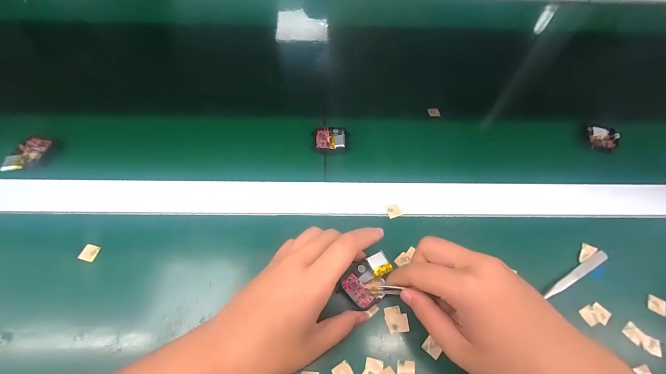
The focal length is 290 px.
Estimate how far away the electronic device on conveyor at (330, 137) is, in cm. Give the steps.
Endpoints: (314, 138), (346, 138)
Real span ≈ 3.9 cm
Apparent span = 346 − 314 = 32 px
Depth = focal length × real span / apparent span = 290 × 3.9 / 32 = 35.3 cm
